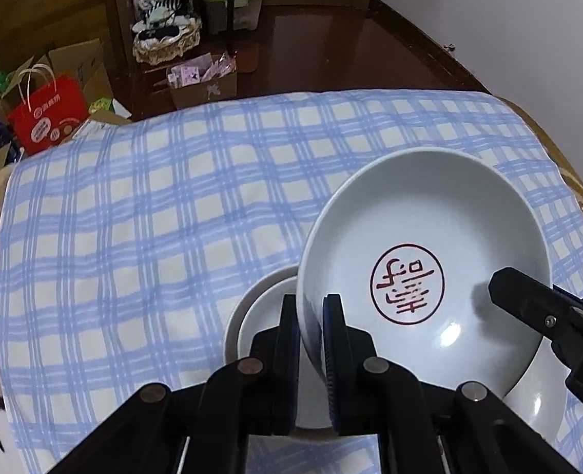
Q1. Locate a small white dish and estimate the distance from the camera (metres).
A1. (260, 308), 0.23 metres

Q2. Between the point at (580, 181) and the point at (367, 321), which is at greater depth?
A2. That would be the point at (580, 181).

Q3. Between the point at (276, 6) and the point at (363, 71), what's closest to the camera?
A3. the point at (363, 71)

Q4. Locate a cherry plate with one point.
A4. There isn't a cherry plate in this view.

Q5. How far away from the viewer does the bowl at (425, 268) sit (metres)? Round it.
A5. The depth is 0.15 metres.

